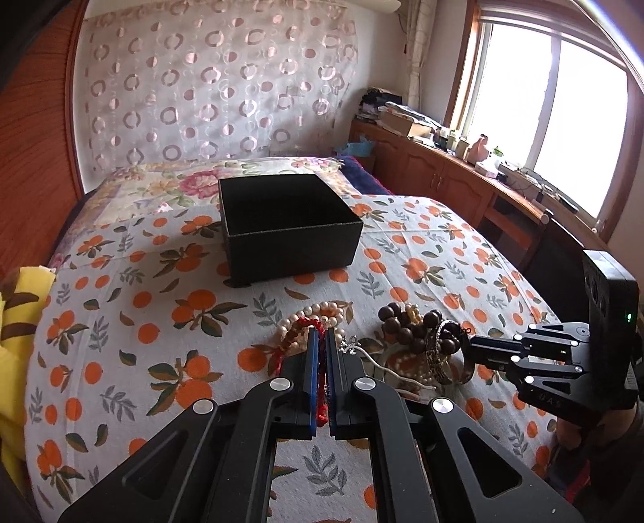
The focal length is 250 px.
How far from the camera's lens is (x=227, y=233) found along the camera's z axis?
0.19 m

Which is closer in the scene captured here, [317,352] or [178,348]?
[317,352]

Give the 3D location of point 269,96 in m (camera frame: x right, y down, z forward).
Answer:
(-0.420, -1.432, 1.591)

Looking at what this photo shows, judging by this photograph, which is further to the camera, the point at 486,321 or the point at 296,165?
the point at 296,165

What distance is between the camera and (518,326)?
9.47 inches

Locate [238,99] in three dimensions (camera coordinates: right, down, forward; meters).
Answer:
(-0.652, -1.371, 1.520)

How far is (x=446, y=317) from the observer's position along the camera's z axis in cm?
23.6

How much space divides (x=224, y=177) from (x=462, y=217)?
4.327 ft

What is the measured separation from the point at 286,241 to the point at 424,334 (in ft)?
0.46

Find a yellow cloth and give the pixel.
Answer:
(16, 322)

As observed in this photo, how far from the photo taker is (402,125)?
5.011ft

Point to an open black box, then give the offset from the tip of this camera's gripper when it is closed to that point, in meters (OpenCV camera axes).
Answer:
(288,229), offset (-0.027, -0.071, 0.071)

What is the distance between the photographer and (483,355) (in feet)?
0.56

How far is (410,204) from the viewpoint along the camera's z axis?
43.4cm

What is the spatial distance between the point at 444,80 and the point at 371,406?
2327 millimetres

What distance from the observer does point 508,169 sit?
3.891 feet

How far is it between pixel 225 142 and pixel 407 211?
1.89 meters

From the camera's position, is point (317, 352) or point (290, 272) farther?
point (290, 272)

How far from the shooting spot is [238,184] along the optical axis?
0.901ft
